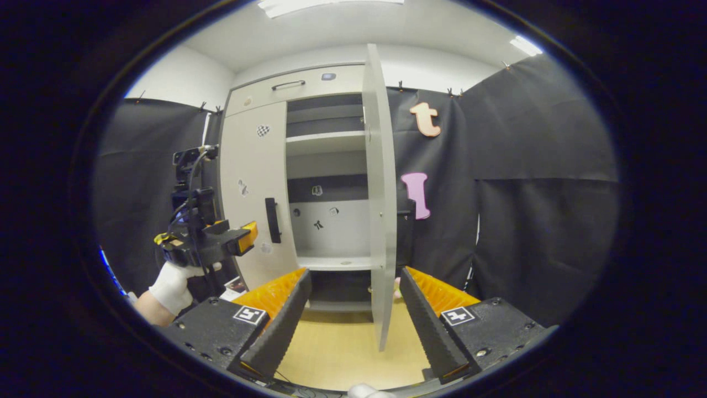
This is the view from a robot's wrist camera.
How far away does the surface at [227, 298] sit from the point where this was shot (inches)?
About 21 inches.
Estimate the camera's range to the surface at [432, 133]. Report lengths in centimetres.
About 97 centimetres.
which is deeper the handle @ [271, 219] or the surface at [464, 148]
The surface at [464, 148].
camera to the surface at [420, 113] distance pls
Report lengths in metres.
About 0.96 metres.
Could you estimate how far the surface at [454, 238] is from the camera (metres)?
About 1.04 metres.
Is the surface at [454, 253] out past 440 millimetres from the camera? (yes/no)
Yes.
